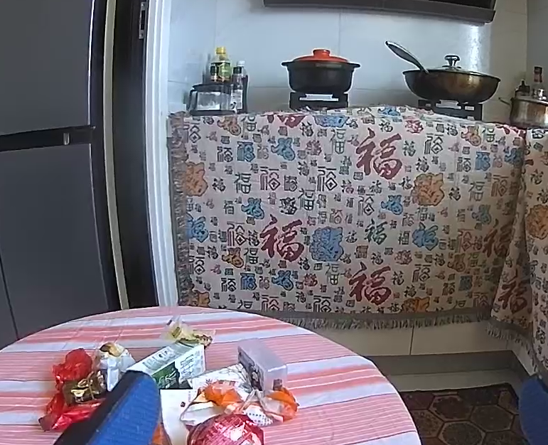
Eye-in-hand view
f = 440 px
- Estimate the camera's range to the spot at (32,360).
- 61.7 cm
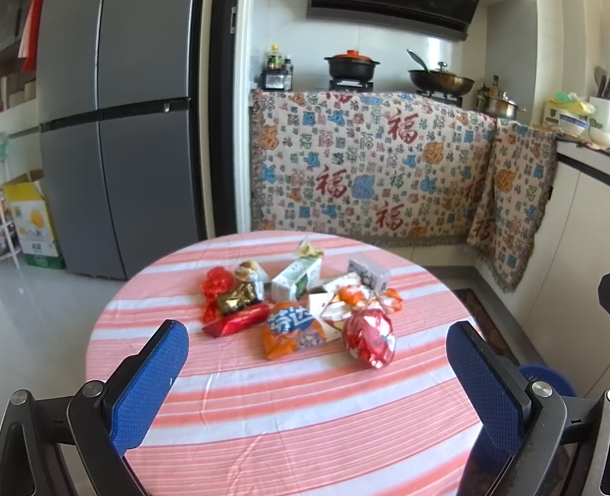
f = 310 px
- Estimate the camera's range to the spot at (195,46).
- 84.9 cm
